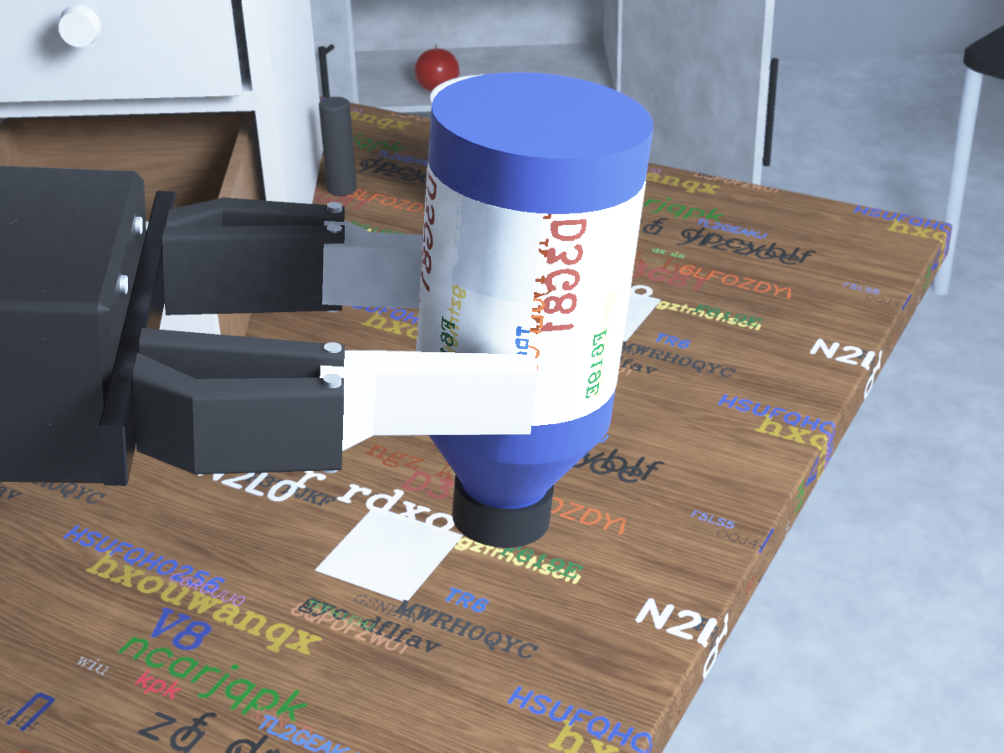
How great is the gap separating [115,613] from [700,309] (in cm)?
48.1

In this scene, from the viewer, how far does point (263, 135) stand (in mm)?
1094

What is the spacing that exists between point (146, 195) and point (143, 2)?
0.622 feet

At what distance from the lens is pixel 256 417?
1.223 feet

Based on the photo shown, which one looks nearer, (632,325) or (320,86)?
(632,325)

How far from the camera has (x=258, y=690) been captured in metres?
0.806

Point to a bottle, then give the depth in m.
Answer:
[530, 273], 0.388 m

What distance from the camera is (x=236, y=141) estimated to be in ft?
3.612

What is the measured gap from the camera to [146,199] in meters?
1.178

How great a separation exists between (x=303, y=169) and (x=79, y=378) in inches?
33.85

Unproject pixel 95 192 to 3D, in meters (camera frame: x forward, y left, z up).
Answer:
(0.421, 0.112, 0.051)

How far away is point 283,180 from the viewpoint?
111.4 cm

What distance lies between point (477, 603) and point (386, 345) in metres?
0.280

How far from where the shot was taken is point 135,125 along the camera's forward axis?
114.4 centimetres

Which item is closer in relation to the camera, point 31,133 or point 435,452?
point 435,452

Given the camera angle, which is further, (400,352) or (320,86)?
(320,86)

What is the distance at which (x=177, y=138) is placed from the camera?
1.150 meters

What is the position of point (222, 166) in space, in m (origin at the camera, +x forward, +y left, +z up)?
(1.163, 0.213, 0.161)
